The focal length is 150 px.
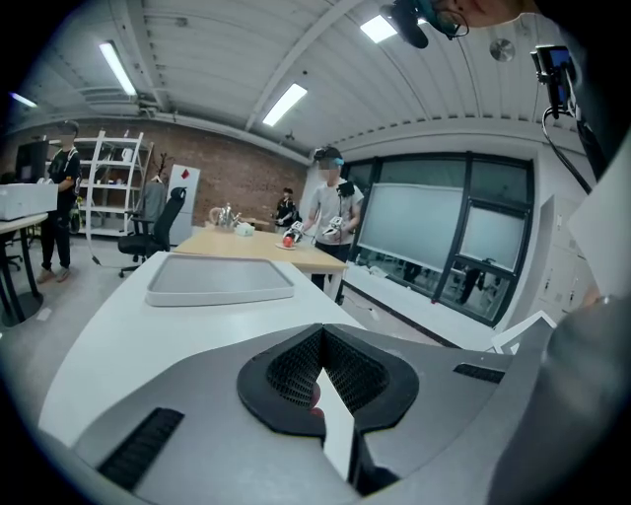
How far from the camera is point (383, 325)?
167.1 cm

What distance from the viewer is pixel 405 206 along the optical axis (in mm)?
2213

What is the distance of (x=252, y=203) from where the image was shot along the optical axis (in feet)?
10.922

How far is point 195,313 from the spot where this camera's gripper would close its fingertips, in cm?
30.7

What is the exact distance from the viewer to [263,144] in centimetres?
282.8

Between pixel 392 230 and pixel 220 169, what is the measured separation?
12.155 feet

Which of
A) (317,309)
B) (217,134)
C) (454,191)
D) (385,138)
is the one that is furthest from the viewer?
(217,134)

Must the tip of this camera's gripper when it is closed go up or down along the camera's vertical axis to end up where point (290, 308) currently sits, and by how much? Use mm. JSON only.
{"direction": "down", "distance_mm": 96}

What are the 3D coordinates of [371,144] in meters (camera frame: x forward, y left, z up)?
(2.249, -0.900, 1.894)

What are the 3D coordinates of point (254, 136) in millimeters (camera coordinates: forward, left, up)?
(2566, 1388, 2433)

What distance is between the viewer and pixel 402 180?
7.601 ft

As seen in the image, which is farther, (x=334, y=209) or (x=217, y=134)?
(x=217, y=134)

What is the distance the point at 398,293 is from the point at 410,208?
1349 millimetres

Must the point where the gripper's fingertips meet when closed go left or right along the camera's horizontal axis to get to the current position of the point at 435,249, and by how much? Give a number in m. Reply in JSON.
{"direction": "right", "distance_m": 1.653}

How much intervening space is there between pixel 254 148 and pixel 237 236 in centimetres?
309.5

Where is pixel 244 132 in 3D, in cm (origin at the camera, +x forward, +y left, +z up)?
(241.0, 157.4, 244.9)

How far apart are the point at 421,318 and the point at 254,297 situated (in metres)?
2.221

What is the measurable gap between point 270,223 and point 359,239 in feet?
7.484

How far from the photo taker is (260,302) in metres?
0.360

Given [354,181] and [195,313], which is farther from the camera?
[354,181]

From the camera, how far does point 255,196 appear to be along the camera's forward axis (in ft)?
10.910

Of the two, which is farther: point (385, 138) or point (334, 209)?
point (385, 138)

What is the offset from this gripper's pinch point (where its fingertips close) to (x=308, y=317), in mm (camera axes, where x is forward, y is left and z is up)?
(244, 38, -112)

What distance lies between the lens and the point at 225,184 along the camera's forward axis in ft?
9.291

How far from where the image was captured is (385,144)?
81.94 inches

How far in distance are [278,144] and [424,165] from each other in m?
3.071

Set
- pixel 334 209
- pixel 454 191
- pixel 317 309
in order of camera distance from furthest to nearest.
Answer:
pixel 454 191
pixel 334 209
pixel 317 309
